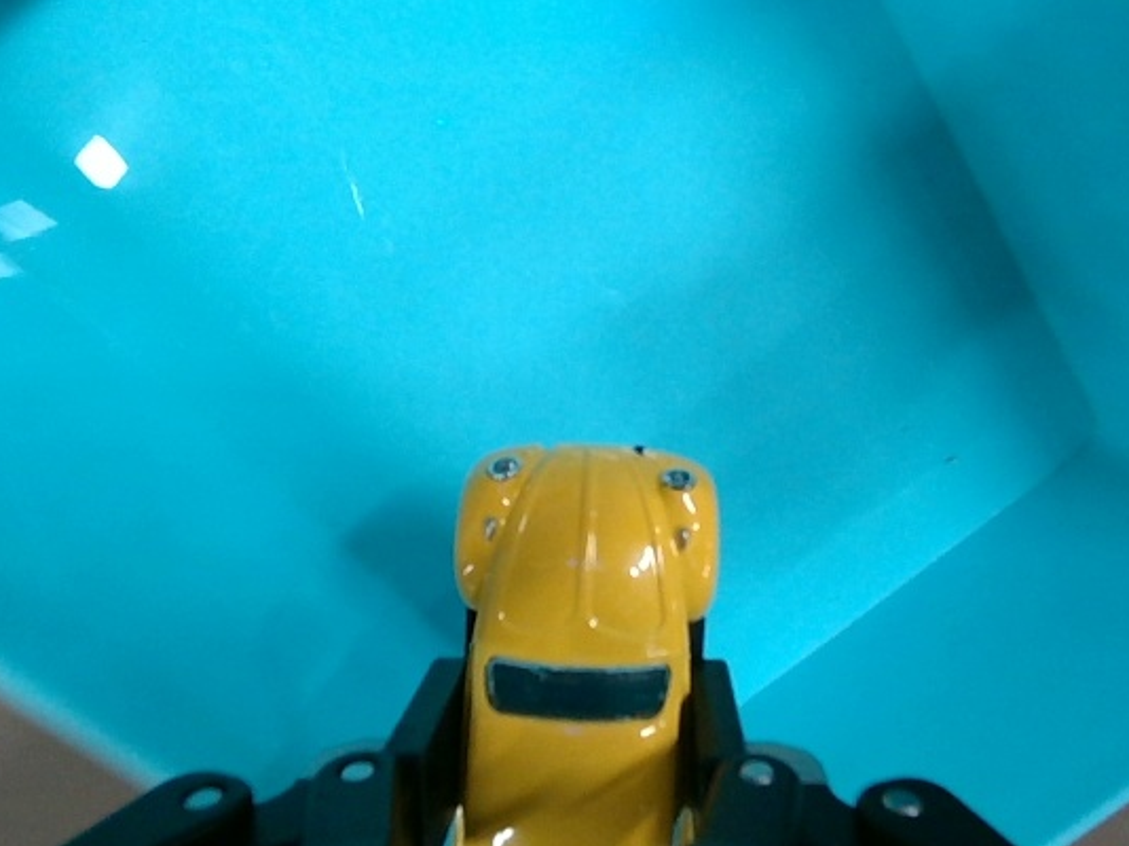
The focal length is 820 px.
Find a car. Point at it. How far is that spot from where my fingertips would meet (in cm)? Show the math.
Where the fingertips would meet: at (583, 707), depth ≈ 16.4 cm
Car: at (586, 548), depth ≈ 14.4 cm
Ahead = object depth - fingertip depth = 14.4 - 16.4 = -2.0 cm
Right of the fingertips ≈ 0.2 cm
Down from the fingertips ≈ -3.5 cm
Straight-line distance = √(ahead² + right² + down²) = √((-2.0)² + 0.2² + (-3.5)²) = 4.0 cm
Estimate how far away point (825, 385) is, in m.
0.272
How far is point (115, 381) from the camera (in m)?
0.221
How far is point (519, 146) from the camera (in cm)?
22.5
